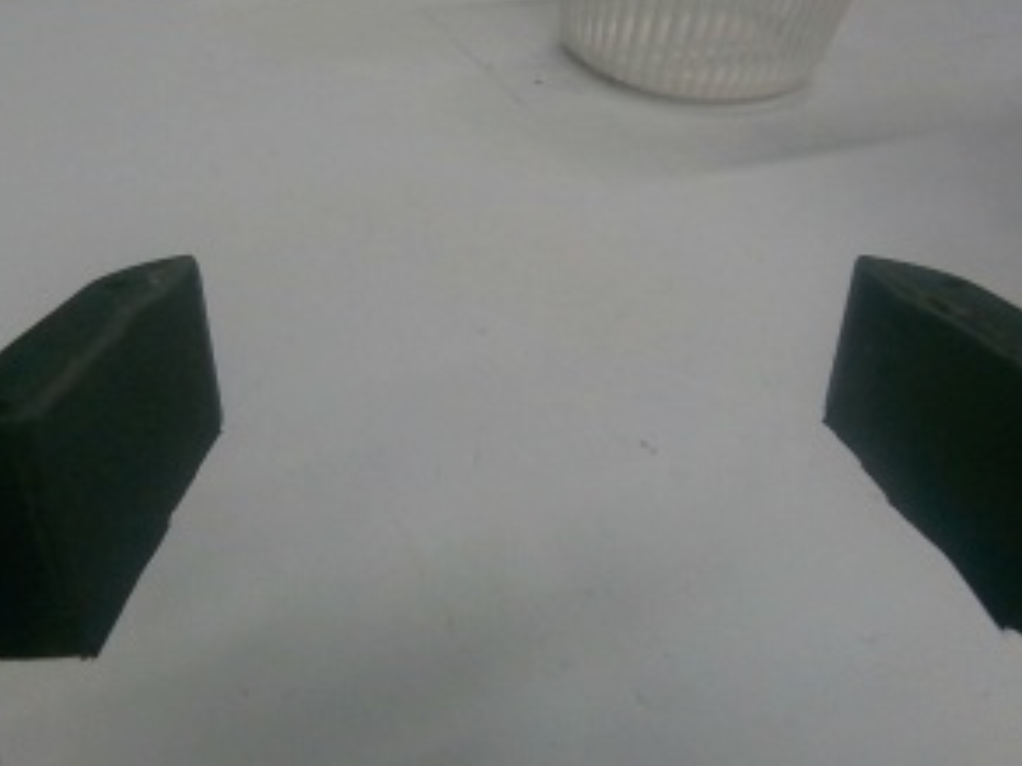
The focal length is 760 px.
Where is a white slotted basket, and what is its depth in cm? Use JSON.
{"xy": [705, 5], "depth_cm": 30.0}
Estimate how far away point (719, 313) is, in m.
0.230
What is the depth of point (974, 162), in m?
0.324
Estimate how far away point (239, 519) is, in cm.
16.1
